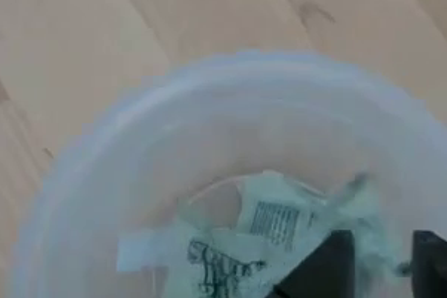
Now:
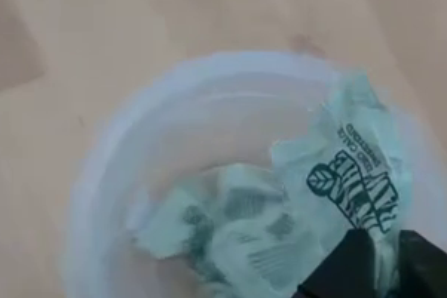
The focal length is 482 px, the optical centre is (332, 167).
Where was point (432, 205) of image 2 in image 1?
out of view
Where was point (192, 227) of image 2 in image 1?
[195, 266]
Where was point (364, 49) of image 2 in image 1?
[389, 10]
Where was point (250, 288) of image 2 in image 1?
out of view
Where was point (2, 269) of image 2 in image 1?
out of view
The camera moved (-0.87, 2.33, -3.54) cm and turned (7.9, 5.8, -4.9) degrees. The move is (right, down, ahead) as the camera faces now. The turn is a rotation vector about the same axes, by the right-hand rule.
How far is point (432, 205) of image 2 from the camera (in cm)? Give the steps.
In image 1: out of view, so can't triangulate
Depth ≈ 22.3 cm
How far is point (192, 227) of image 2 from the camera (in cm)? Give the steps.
In image 1: (195, 266)
Lens distortion: small
Corrected for the turn = (195, 266) rotated by (-7.9, -5.8, 4.9) degrees = (122, 327)
Disparity in y = 327 - 227 = 100 px
Pixels from centre = 327 - 167 = 160 px
Depth = (focal length · move down - pixels from centre · move ahead) / disparity = (482 · 2.33 - 160 · (-3.54)) / 100 = (1123.06 - (-566.4)) / 100 = 1689.46 / 100 = 16.9 cm
